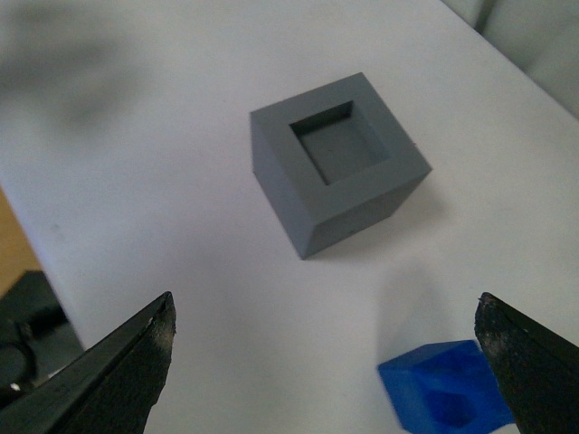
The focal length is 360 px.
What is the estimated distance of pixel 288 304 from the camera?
0.914 feet

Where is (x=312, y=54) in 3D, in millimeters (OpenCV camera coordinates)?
(24, -180, 387)

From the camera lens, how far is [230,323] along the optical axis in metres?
0.269

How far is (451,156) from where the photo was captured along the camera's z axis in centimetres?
34.9

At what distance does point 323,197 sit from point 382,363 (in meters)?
0.135

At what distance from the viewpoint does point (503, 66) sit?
1.352 ft

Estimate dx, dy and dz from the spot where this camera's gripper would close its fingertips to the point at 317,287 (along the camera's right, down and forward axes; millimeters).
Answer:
(14, 30, 186)

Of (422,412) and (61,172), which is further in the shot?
(61,172)

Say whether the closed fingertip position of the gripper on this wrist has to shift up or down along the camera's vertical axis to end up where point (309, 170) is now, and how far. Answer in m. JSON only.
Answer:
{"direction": "up", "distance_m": 0.055}

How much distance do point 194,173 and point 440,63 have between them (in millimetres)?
300

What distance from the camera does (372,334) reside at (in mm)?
275

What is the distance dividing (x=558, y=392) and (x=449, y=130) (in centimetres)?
33.3

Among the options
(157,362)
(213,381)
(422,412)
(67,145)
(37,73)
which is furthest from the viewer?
(37,73)

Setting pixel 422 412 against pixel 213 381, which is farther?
pixel 213 381

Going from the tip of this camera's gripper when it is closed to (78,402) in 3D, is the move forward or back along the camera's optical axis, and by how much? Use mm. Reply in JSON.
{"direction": "back", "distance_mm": 39}

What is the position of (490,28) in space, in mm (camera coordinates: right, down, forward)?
(229, -221, 407)

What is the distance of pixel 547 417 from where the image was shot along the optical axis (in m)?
0.077

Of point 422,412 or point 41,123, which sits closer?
point 422,412

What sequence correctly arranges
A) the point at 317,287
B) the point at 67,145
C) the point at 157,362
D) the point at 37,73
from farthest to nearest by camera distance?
1. the point at 37,73
2. the point at 67,145
3. the point at 317,287
4. the point at 157,362

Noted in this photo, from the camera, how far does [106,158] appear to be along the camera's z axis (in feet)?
1.039

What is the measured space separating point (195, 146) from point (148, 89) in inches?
3.30

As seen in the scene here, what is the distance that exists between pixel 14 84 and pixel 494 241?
0.469 m

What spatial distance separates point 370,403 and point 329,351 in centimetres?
4.5

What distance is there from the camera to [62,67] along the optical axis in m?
0.356

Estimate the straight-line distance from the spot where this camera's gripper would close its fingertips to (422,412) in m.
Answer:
0.159

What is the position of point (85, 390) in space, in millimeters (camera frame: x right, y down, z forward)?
(-37, 30, 64)

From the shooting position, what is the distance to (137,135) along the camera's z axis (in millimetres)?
329
